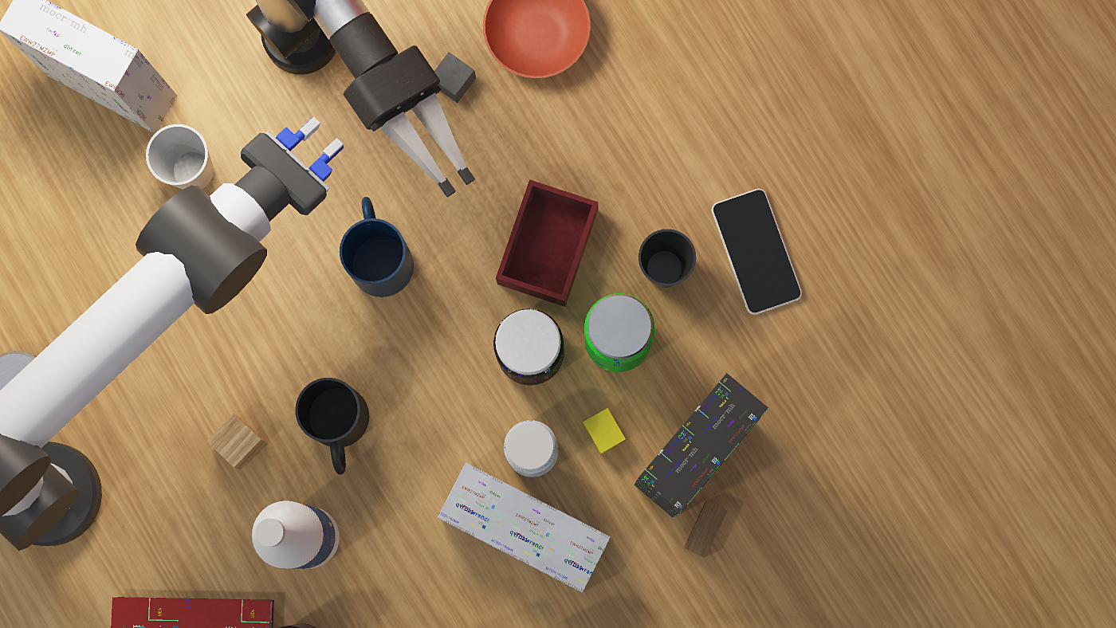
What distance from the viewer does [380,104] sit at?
213.7cm

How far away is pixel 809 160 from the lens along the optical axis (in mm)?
2451

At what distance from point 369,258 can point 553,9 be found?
39.2cm

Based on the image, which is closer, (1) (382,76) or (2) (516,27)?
(1) (382,76)

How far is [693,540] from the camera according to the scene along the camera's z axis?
236.0 cm

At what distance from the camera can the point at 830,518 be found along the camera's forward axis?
2.392m

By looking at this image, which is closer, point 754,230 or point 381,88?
point 381,88

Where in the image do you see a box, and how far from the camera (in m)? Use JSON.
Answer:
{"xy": [88, 60], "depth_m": 2.253}

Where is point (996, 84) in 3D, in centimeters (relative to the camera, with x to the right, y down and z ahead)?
(55.1, -28.8, 246.0)

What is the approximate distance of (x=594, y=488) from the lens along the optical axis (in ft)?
7.875

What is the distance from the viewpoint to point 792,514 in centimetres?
239.3

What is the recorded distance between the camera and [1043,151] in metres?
2.449

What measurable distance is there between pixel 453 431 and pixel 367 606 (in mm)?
238

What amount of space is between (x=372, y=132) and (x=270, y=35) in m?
0.195

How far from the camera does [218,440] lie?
7.768 ft

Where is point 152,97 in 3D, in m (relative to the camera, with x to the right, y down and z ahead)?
(-0.494, -0.264, 2.387)

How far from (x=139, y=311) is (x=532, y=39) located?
67.0cm
